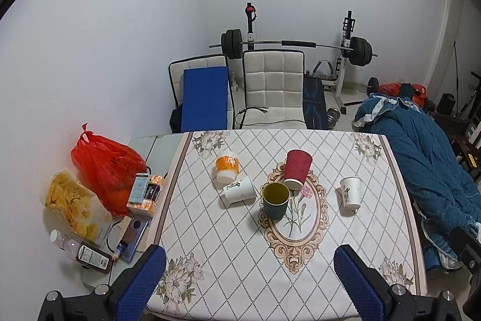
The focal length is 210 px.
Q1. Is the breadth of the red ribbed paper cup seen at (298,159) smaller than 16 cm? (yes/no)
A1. Yes.

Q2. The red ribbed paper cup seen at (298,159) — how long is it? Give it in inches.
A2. About 5 in.

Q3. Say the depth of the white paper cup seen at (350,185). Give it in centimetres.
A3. About 59 cm.

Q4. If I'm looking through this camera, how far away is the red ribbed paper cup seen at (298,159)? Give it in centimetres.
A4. About 64 cm.

